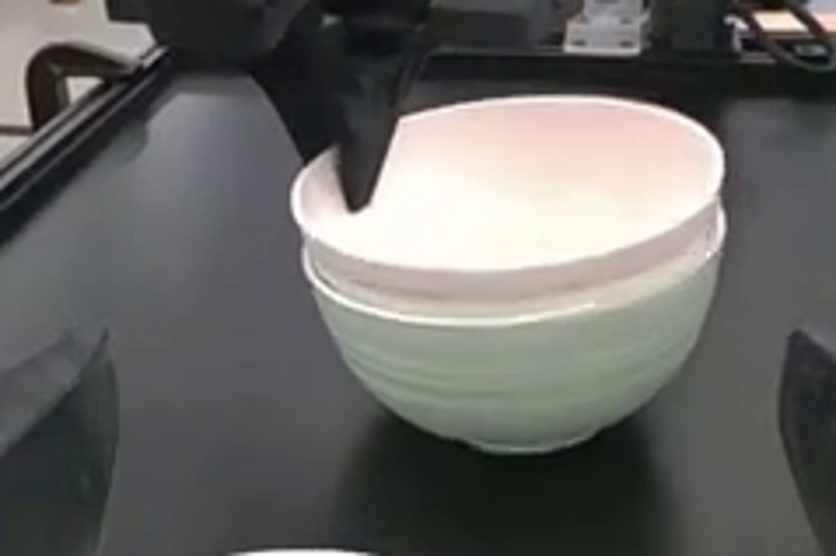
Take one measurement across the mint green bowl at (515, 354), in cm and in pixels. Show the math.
Real span ≈ 11.9 cm
Edge pixels: (344, 363), (696, 336)
Span in the image = √((696 − 344)² + (363 − 336)²) = 353 px
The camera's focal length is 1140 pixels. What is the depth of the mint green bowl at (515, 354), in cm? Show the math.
Depth = focal length × real span ÷ span in the image = 1140 × 11.9 ÷ 353 = 38.4 cm
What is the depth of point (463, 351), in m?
0.359
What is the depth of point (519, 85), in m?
0.754
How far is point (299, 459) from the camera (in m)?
0.422
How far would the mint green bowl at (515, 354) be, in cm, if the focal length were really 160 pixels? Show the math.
Depth = focal length × real span ÷ span in the image = 160 × 11.9 ÷ 353 = 5.4 cm
